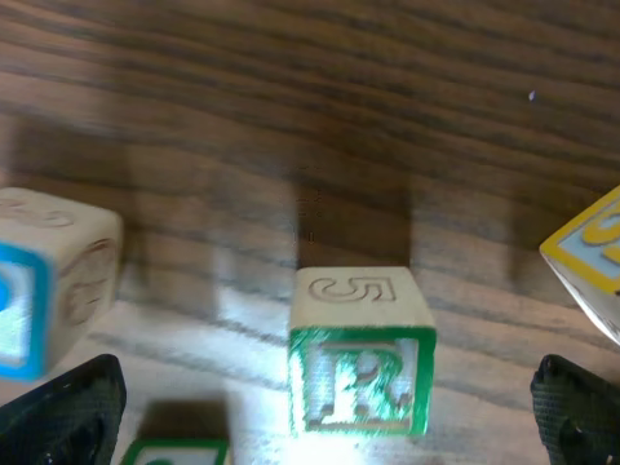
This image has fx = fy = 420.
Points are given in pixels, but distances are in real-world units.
Q: If I drew a straight line from point 238,190 to point 550,203, how long would it be? Round it. Spell it out.
A: eight centimetres
Q: If I drew a straight line from point 547,415 to point 119,376, how long would it be? Round it. Spell it out.
A: ten centimetres
Q: If I drew a straight line from point 227,240 to point 500,101, how long would it be? Round it. Spell it out.
A: eight centimetres
Q: Estimate how far from the lens point 500,101 is. Round it. Spell it out.
A: ten centimetres
Q: Please report the distance between the lens and point 119,376. Round it. Spell it out.
A: ten centimetres
Q: Estimate the distance between the camera and point 547,415. Round it. Spell it out.
A: nine centimetres
